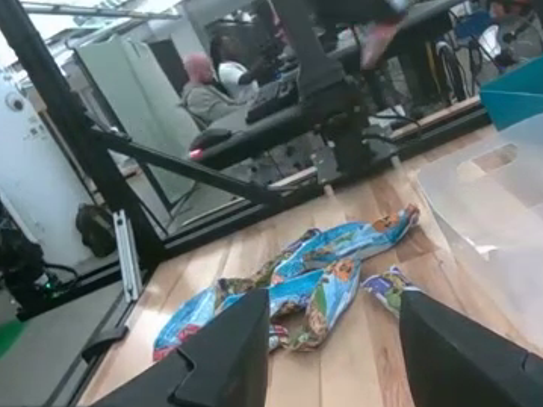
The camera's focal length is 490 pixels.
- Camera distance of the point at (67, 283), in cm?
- The point at (67, 283) sits about 87.4 centimeters away.
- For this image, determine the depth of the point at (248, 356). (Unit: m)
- Approximately 0.076 meters.
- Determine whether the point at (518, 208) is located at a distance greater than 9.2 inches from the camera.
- yes
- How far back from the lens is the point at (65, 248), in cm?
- Roughly 389.6 centimeters.
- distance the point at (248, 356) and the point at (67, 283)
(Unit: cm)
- Just about 88.2 centimeters.
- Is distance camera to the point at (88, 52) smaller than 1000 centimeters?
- yes
